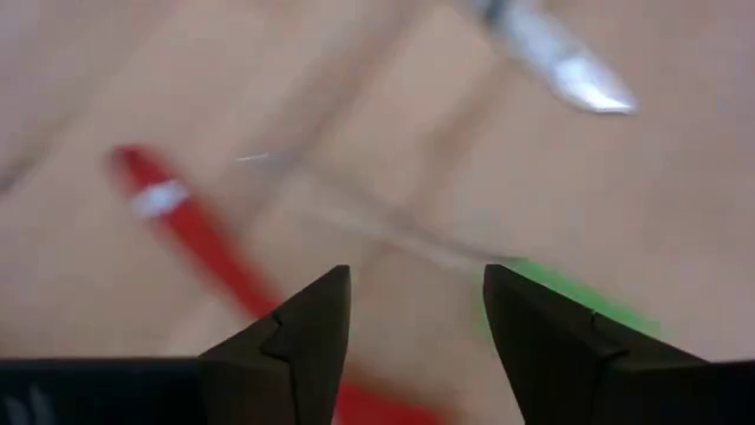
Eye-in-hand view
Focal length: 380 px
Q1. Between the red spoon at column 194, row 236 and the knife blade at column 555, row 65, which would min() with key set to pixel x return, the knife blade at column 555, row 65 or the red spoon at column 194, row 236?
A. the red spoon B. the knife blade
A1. A.

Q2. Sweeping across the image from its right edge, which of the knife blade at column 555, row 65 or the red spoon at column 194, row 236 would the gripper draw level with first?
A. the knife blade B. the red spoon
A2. A.

